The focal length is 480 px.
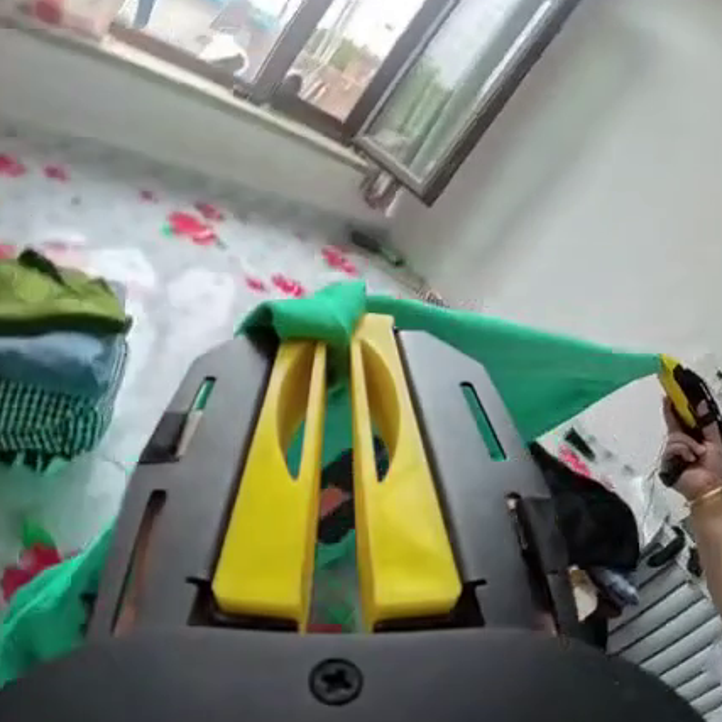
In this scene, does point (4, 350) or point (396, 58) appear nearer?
point (4, 350)

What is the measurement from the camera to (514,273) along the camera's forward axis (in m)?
2.159

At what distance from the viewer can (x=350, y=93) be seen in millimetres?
2110

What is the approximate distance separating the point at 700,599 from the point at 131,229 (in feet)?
8.073

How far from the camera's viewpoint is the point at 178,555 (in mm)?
67

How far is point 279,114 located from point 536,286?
138.7cm

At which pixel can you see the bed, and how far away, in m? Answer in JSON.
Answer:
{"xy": [88, 232], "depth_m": 1.092}

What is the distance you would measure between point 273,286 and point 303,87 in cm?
113.4

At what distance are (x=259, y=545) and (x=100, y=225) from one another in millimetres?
1334

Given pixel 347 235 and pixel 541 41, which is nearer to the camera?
pixel 541 41

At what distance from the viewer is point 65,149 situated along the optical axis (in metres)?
1.299

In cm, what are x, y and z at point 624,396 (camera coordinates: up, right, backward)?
(-16.9, 112.3, -185.9)

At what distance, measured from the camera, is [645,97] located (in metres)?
1.680

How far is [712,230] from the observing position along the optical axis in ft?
5.230

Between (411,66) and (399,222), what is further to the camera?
(399,222)

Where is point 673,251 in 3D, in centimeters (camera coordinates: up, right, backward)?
(42.8, 131.0, -170.3)

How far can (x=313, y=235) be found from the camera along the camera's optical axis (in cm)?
211.8

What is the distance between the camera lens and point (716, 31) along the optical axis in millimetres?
1414
